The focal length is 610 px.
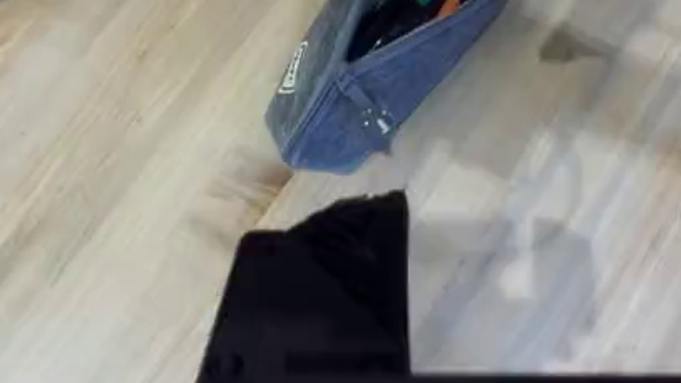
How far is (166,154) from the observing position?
0.462 m

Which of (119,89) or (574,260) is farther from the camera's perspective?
(119,89)

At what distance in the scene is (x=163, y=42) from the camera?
0.474 metres

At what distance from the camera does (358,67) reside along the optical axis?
36.6 cm

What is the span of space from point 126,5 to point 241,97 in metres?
0.115

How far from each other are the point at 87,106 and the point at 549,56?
349mm

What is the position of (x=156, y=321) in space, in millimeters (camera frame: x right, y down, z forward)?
(-126, 90, 446)

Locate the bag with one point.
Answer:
(380,39)

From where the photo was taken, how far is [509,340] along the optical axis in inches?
16.91

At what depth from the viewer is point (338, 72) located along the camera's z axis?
36.2 cm

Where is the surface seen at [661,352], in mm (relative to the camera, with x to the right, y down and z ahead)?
(231, 116, 421)

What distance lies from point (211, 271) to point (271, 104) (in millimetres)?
126

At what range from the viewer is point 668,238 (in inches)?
16.97

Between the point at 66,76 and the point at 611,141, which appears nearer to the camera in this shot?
the point at 611,141

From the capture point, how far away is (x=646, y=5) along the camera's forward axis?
1.491ft

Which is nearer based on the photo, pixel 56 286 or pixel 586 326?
pixel 586 326

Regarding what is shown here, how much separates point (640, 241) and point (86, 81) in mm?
428

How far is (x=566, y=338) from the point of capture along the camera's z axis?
16.81 inches
